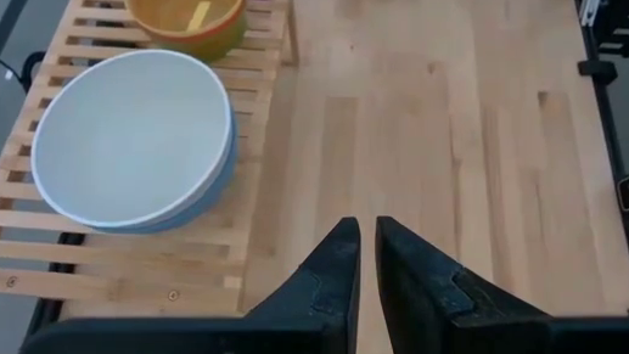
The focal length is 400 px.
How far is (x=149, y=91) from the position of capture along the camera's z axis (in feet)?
1.129

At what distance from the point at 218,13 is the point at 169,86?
5.29 inches

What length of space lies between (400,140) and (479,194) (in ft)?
0.438

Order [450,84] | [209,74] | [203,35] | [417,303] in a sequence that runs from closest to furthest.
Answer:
[417,303]
[209,74]
[203,35]
[450,84]

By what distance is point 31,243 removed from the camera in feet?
1.169

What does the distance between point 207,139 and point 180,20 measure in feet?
0.575

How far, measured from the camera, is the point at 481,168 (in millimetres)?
552

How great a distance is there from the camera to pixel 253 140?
1.284 ft

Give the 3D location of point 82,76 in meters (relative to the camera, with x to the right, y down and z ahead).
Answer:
(-0.185, -0.081, 0.318)

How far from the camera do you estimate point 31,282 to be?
34.7 cm

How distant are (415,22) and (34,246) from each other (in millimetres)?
604

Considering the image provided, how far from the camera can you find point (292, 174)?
21.89 inches

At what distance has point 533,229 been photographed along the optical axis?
518 mm

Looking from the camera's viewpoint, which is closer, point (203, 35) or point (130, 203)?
point (130, 203)

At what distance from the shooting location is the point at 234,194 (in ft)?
1.218

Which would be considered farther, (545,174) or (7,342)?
(7,342)

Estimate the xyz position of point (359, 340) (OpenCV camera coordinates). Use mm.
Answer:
(55, 195, 476)

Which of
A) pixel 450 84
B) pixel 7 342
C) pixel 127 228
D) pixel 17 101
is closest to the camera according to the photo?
pixel 127 228

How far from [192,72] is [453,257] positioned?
1.265 feet

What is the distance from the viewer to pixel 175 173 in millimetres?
342

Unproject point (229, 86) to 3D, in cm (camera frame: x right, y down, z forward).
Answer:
(-8.8, -9.4, 41.3)

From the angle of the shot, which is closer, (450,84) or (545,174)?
(545,174)

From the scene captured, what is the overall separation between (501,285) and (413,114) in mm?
265
